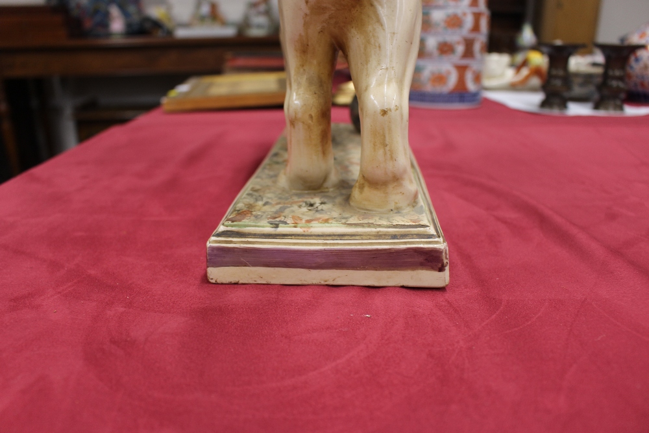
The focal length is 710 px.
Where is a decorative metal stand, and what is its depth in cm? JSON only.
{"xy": [557, 74], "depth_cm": 162.5}
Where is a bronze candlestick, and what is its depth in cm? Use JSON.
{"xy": [614, 76], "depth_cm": 157.5}
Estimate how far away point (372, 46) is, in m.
0.844
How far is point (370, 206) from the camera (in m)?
0.871
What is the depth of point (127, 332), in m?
0.747
